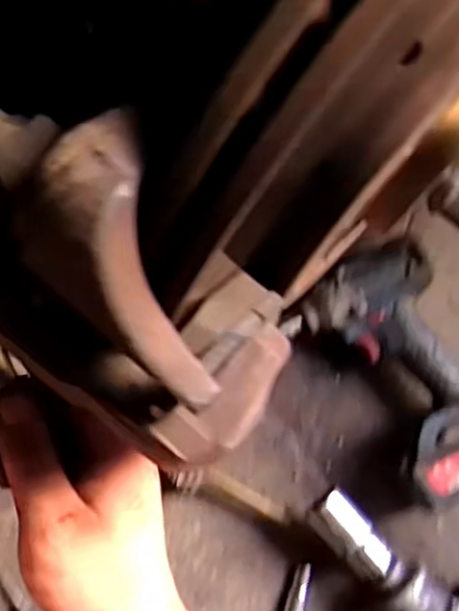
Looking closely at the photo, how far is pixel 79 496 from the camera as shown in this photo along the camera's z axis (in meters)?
0.315

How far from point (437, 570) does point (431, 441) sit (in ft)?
0.485

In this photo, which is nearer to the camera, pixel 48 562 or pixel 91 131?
pixel 91 131

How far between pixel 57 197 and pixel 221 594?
588 millimetres

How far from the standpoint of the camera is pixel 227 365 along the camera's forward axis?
0.213 m

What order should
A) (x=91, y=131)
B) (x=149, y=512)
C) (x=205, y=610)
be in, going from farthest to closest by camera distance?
(x=205, y=610) > (x=149, y=512) > (x=91, y=131)

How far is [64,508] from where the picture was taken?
30.7 centimetres

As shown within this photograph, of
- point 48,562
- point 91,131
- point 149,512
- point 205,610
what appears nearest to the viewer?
point 91,131

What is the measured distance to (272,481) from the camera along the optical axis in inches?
27.41

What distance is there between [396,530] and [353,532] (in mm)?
95

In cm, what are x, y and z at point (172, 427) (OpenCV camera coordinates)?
(-1.7, 3.6, 20.8)

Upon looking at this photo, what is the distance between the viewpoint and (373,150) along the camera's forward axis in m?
0.212

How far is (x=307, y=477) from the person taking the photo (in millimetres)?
704

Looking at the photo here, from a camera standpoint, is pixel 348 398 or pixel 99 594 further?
pixel 348 398

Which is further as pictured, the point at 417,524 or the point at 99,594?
the point at 417,524

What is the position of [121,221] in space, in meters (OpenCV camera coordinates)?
(-0.027, -0.020, 0.178)

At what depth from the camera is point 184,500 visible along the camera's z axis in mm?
682

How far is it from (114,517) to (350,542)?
1.245 ft

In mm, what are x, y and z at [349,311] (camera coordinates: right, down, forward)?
(107, 8, 689)

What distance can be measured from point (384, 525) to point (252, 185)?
2.039ft

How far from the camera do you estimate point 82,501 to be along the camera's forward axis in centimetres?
31.3

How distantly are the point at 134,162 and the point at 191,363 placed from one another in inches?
2.14

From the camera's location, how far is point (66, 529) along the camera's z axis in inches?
11.93
